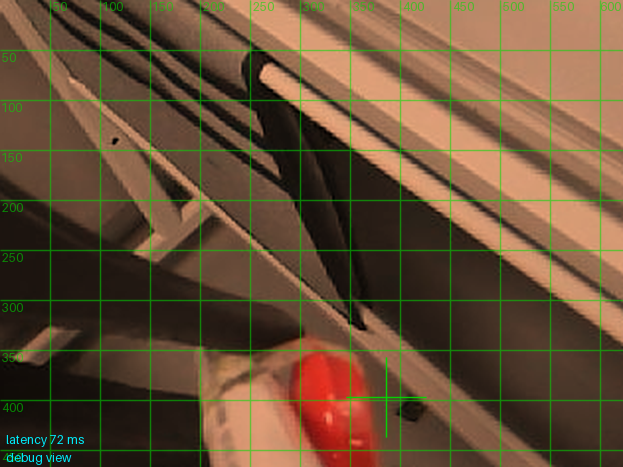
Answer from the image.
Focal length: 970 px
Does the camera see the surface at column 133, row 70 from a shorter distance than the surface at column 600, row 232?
no
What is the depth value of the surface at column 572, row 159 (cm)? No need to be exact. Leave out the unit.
28
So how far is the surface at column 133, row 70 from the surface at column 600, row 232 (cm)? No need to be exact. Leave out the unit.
39
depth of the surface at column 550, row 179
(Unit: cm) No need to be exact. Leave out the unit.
32
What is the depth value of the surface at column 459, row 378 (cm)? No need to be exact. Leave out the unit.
63
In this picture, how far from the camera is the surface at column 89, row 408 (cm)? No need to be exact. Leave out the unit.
17
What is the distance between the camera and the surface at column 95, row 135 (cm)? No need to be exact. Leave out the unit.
100
